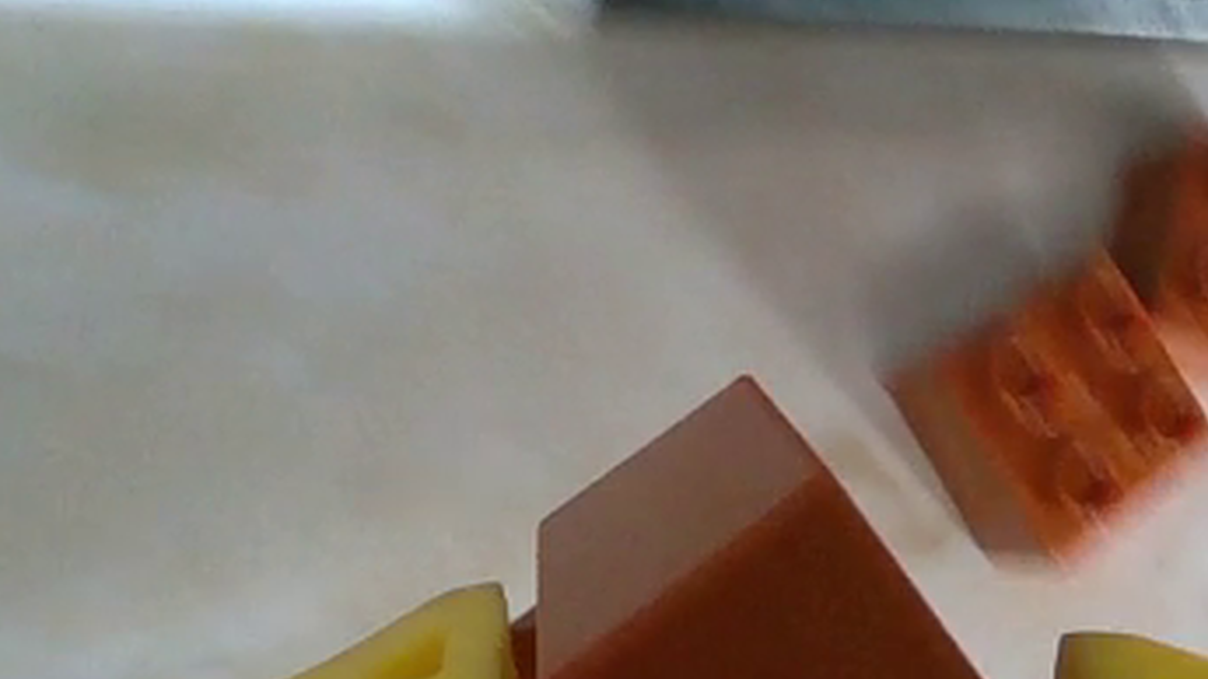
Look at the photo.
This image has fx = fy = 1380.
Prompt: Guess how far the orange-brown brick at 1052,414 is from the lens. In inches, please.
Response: Maybe 7.1in.

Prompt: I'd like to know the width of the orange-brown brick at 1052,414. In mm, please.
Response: About 36mm, judging by the image.

